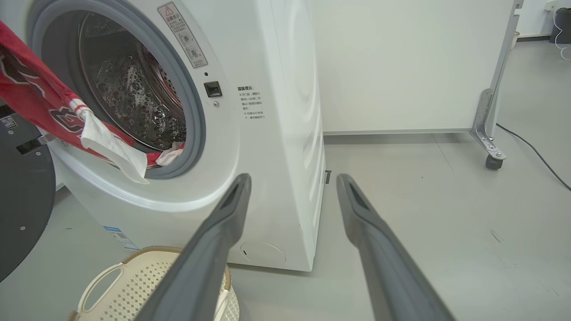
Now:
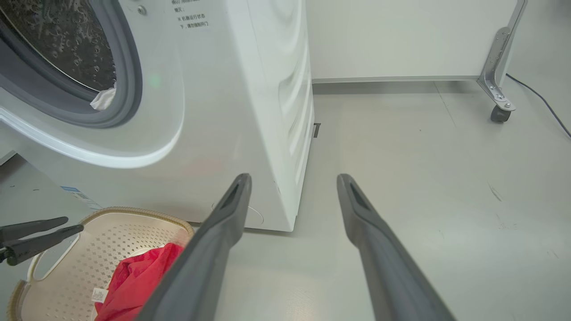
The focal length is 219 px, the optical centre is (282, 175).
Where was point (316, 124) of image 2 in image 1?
[327, 171]
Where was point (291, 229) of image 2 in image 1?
[310, 269]
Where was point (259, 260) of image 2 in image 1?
[281, 298]
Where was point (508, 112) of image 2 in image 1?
[500, 160]
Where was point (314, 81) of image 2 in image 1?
[325, 133]
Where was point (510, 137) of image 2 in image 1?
[505, 183]
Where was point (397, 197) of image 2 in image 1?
[405, 238]
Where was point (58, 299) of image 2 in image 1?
out of view
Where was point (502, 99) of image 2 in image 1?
[493, 149]
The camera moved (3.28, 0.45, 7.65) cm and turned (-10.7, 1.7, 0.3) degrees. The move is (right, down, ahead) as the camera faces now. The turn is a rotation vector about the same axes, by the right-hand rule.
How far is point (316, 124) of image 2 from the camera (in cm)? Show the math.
Match in image 1: (327, 171)
Lens distortion: small
Corrected for the turn = (327, 171) rotated by (10.7, -1.7, -0.3) degrees = (321, 129)
Shift in x = 321 - 316 = 5 px, too small to triangulate
Depth by eye: about 75.8 cm
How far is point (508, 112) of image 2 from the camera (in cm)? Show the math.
Match in image 1: (500, 160)
Lens distortion: too large to triangulate
Depth by eye: about 58.5 cm
